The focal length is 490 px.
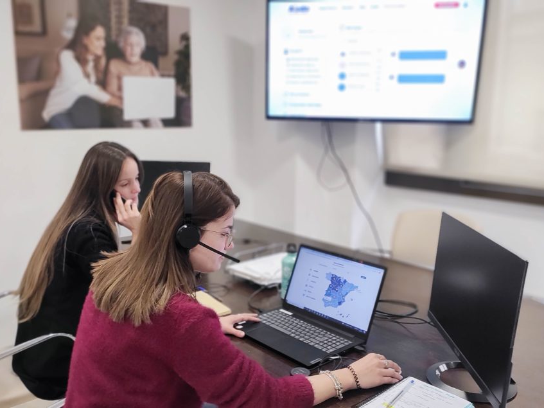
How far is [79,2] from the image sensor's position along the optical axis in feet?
8.43

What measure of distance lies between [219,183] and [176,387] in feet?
1.54

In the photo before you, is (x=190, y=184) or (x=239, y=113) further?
(x=239, y=113)

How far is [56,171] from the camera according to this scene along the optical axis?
2647 mm

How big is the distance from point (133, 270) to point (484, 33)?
2.46 m

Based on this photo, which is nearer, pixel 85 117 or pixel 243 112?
pixel 85 117

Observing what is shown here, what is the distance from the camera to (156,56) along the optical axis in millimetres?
2928

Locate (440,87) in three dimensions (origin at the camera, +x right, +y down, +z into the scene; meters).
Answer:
(0.97, -0.67, 2.85)

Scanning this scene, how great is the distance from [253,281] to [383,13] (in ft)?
5.99

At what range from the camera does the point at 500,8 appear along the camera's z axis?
275 centimetres

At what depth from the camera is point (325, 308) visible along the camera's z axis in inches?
59.0

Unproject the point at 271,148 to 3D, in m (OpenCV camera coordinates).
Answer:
(-0.01, -0.40, 3.51)

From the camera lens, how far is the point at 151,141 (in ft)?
9.86

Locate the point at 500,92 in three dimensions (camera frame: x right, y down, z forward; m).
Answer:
(1.29, -0.63, 2.82)

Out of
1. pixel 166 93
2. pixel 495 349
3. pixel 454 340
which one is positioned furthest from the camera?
pixel 166 93

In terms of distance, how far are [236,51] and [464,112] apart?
5.06 feet

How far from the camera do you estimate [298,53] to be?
3.03 metres

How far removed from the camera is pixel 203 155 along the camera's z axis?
130 inches

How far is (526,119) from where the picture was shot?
273cm

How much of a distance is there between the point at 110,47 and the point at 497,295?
7.94 ft

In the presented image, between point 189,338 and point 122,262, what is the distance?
24cm

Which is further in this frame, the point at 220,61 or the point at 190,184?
the point at 220,61

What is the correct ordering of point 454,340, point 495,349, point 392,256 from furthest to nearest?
point 392,256 → point 454,340 → point 495,349
